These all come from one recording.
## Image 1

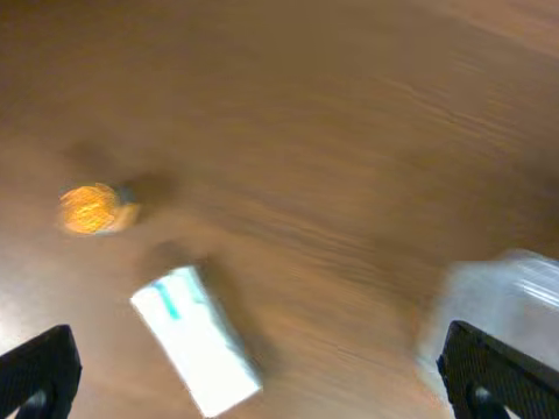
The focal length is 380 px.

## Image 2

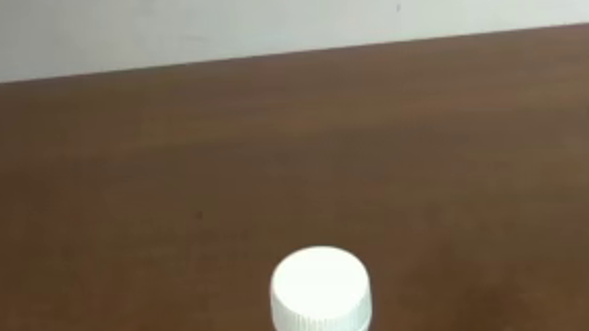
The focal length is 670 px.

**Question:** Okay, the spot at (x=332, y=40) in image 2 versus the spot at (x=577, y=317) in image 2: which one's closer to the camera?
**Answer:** the spot at (x=577, y=317) in image 2

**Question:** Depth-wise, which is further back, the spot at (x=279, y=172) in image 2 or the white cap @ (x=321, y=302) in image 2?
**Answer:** the spot at (x=279, y=172) in image 2

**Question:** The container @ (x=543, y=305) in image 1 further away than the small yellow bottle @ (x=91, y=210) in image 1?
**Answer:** yes

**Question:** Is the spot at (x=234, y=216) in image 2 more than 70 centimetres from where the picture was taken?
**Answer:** no

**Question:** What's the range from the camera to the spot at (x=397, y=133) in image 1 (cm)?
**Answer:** 36.7 centimetres

